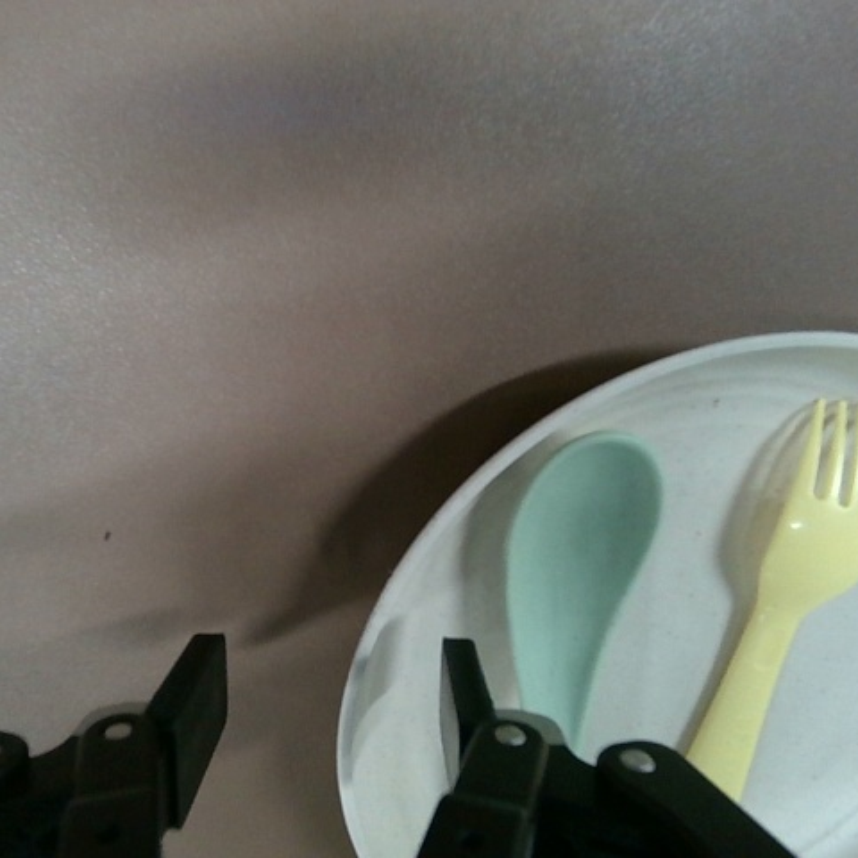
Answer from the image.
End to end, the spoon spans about 7.3 cm.
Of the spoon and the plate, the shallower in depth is the spoon.
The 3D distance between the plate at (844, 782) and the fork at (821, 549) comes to 9.7 cm.
